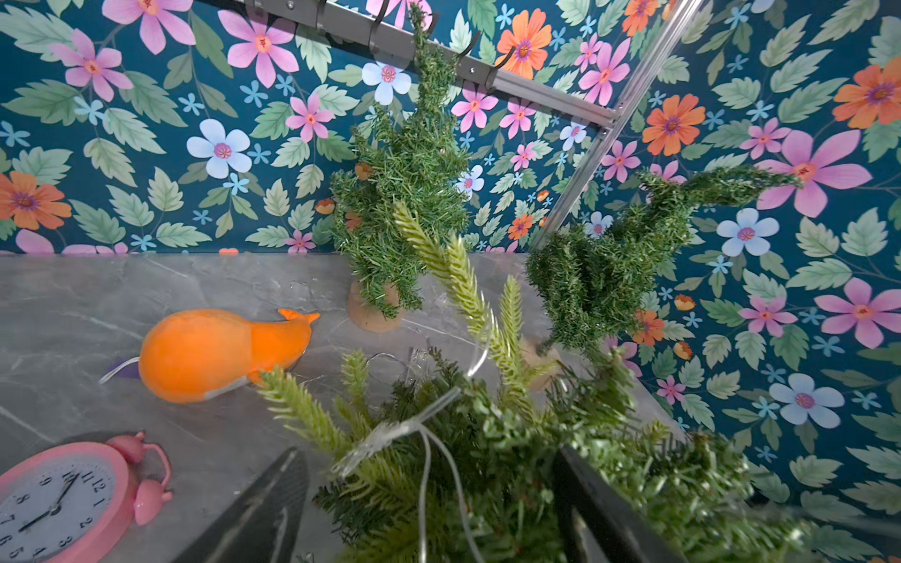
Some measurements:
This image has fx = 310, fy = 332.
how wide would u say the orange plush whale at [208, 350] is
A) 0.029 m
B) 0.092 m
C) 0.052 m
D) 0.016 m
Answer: B) 0.092 m
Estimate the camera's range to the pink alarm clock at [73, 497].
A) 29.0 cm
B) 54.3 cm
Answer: A) 29.0 cm
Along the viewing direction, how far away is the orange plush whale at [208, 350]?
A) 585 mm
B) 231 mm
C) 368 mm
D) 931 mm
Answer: C) 368 mm
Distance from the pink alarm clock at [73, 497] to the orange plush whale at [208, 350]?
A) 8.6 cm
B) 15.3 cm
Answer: B) 15.3 cm
